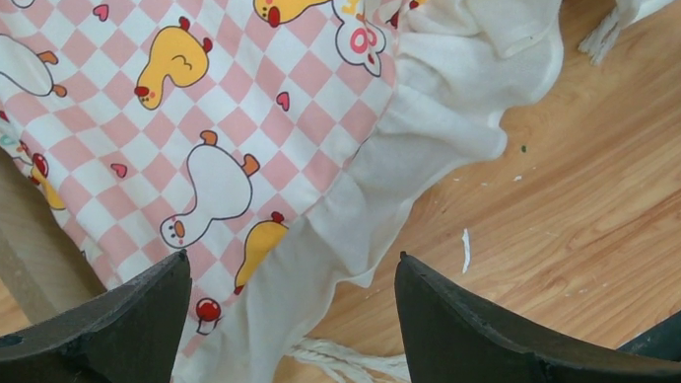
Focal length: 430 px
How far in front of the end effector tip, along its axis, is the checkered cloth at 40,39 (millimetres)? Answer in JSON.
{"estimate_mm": 141}
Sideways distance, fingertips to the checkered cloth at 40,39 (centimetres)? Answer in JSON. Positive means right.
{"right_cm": -14.2}
